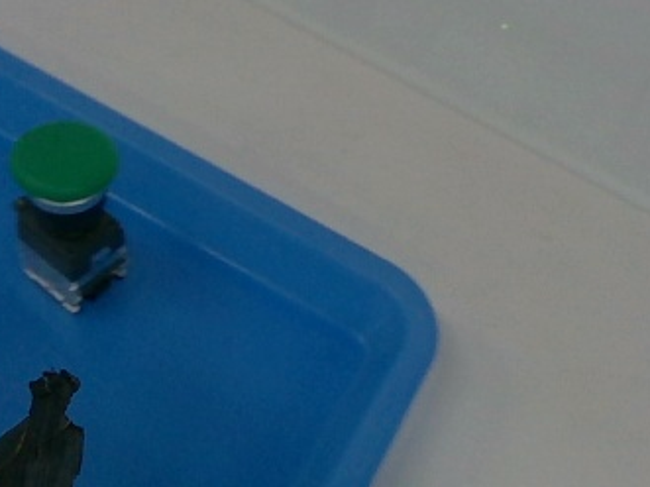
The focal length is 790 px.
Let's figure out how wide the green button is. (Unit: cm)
3.6cm

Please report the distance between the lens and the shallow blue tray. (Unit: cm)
Looks like 32.7cm.

